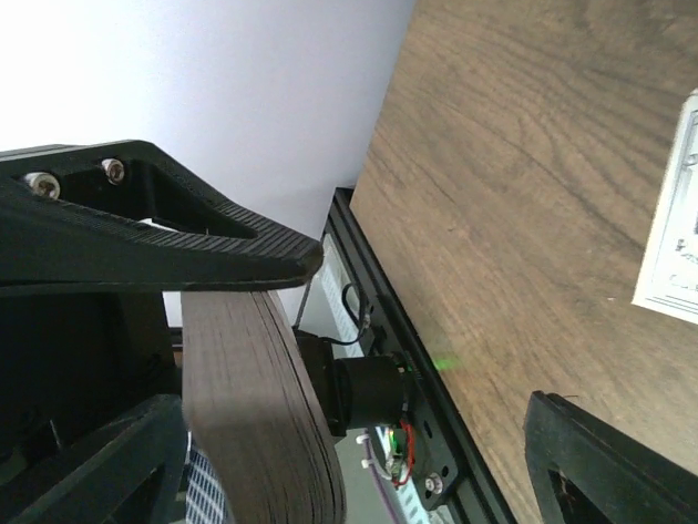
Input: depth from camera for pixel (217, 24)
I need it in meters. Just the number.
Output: 0.444
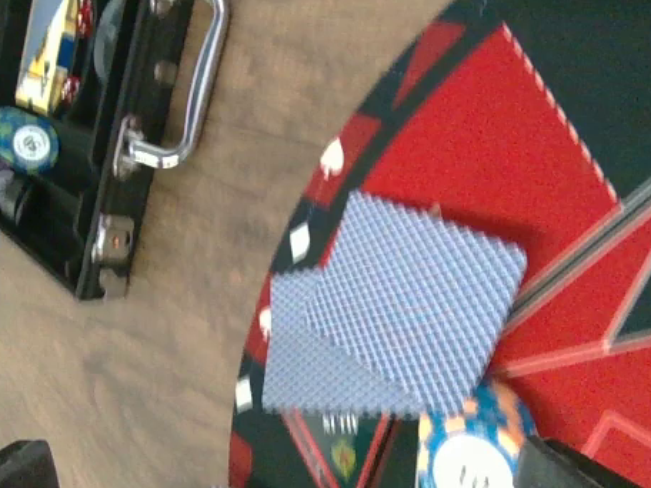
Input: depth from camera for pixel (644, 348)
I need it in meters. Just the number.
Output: 0.173
